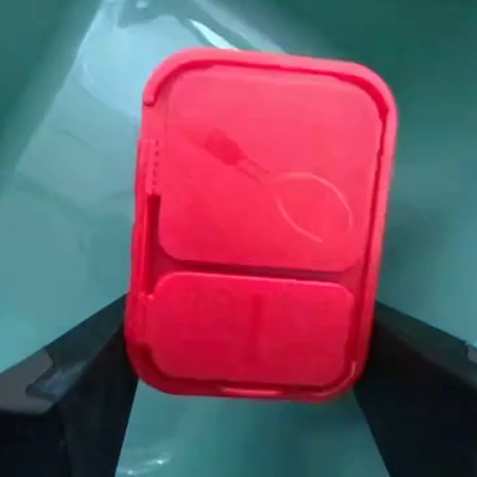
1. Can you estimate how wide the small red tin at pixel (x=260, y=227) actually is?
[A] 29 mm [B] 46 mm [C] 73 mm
[B]
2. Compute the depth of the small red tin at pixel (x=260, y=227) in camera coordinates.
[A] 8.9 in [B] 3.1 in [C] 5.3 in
[B]
